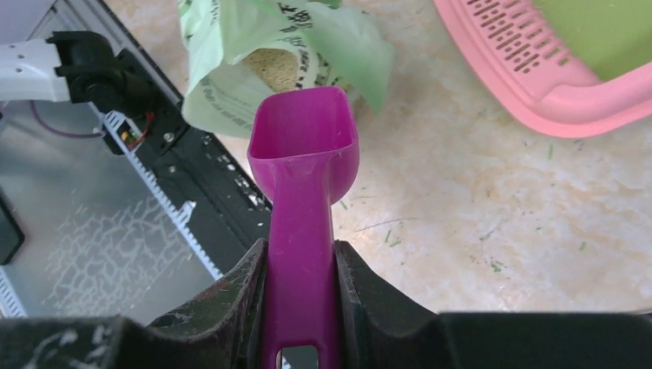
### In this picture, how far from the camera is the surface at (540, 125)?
34.6 centimeters

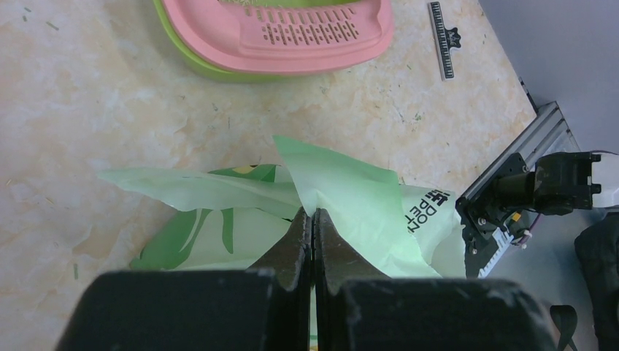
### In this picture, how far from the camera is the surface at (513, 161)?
60.3 centimeters

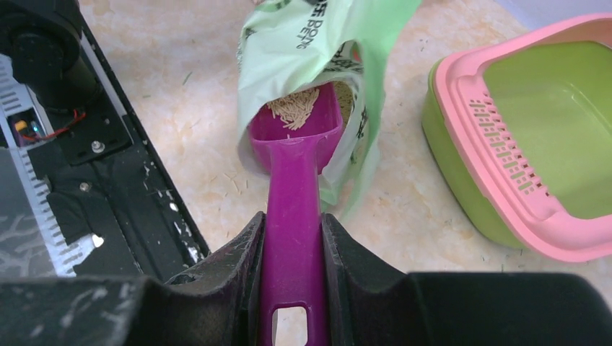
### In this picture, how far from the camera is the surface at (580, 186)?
45.1 centimeters

